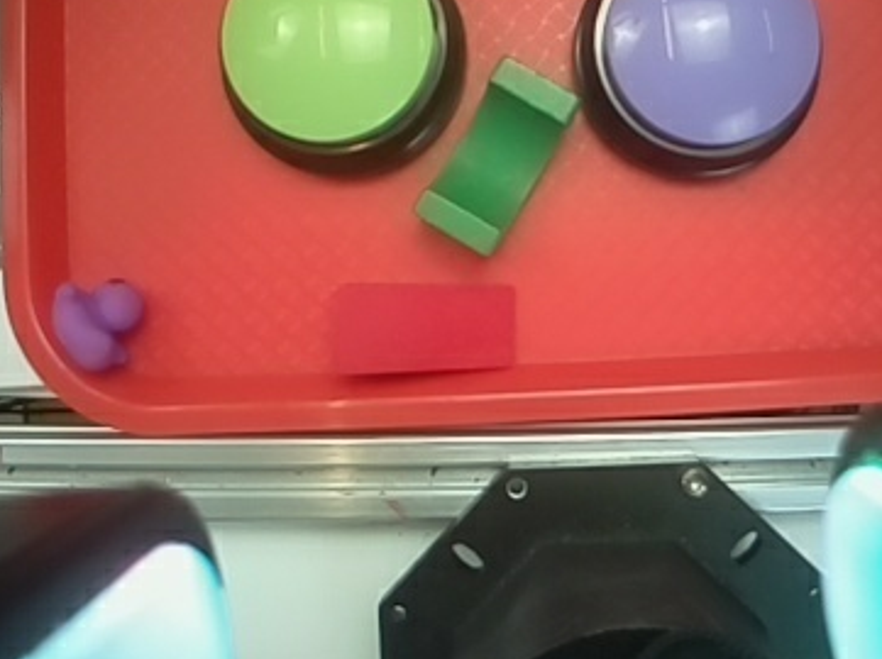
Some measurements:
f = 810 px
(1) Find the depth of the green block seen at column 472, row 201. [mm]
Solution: roughly 271mm
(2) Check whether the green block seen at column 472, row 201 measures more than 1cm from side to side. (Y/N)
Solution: Y
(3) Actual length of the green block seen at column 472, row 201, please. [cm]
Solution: roughly 5.8cm
